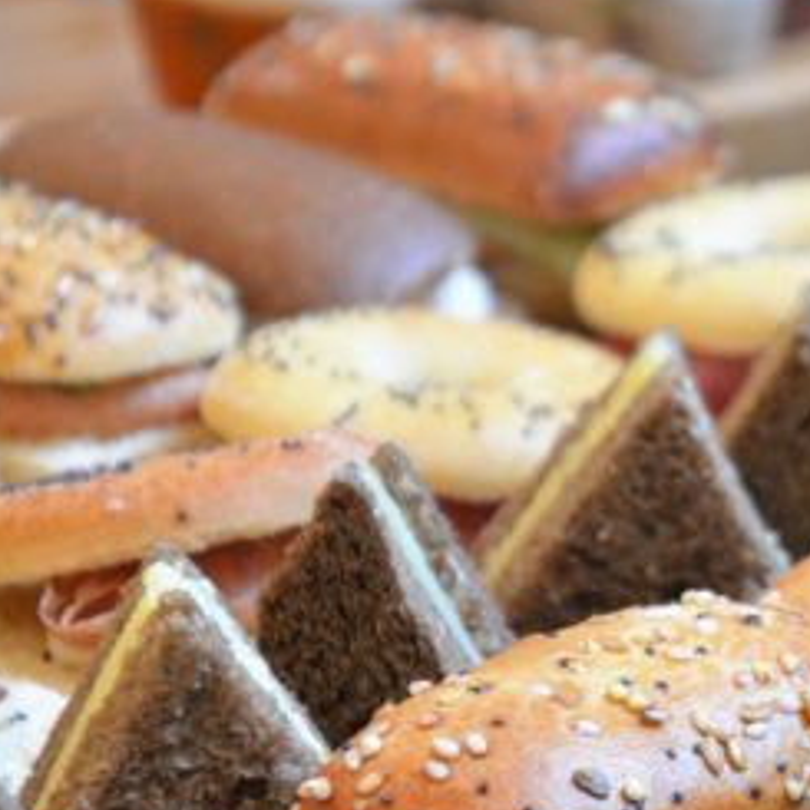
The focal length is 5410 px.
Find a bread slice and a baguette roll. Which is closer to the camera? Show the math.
Bread slice: pixel (170, 738), depth ≈ 73.7 cm
Baguette roll: pixel (474, 114), depth ≈ 100.9 cm
Depths: 73.7 < 100.9
Closer: bread slice
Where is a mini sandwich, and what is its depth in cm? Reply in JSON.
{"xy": [643, 801], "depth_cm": 72.0}
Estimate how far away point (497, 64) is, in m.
1.020
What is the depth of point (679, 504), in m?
0.823
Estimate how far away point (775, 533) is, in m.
0.860
